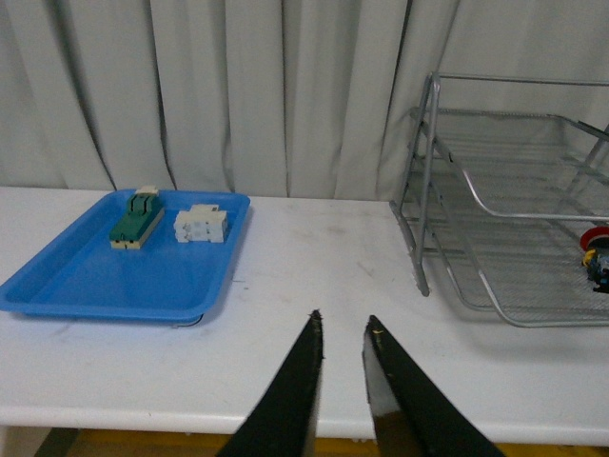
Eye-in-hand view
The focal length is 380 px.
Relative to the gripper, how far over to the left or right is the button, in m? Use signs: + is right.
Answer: +0.290
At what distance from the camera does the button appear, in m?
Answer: 0.382
